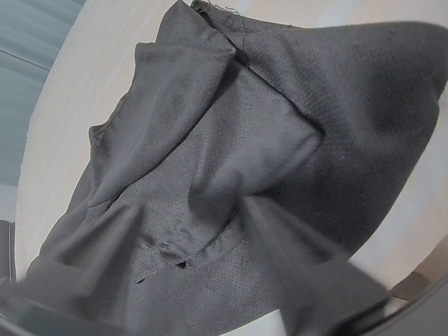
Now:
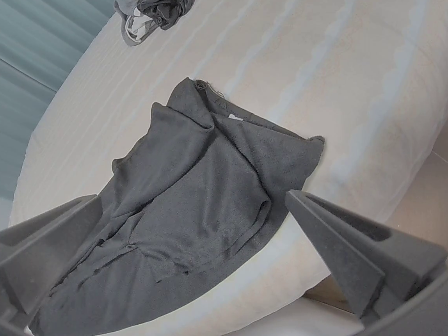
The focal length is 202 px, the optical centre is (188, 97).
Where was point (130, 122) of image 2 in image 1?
[114, 79]
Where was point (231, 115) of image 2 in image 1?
[256, 30]
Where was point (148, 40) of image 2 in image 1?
out of view
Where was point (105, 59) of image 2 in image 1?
[90, 22]
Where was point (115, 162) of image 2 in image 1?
[92, 130]
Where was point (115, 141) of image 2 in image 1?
[99, 106]
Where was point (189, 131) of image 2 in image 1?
[190, 64]
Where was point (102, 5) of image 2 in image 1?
out of view
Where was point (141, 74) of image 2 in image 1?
[126, 21]
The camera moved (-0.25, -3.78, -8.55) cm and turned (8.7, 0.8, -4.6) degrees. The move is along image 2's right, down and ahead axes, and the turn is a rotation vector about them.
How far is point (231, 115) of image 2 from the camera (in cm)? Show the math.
In image 1: (256, 30)
Lens distortion: small
Corrected for the turn = (256, 30) rotated by (-8.7, -0.8, 4.6) degrees = (254, 68)
Parallax in y = 68 − 115 = -47 px
Pixels from centre = 68 − 97 = -29 px
Depth = (focal length × move down − pixels from centre × move ahead) ÷ parallax = (202 × (-3.78) − (-29) × (-8.55)) ÷ (-47) = (-763.56 − 247.95) ÷ (-47) = -1011.51 ÷ (-47) = 21.5 cm
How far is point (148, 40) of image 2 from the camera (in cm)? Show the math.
In image 1: out of view, so can't triangulate
Depth ≈ 51.3 cm
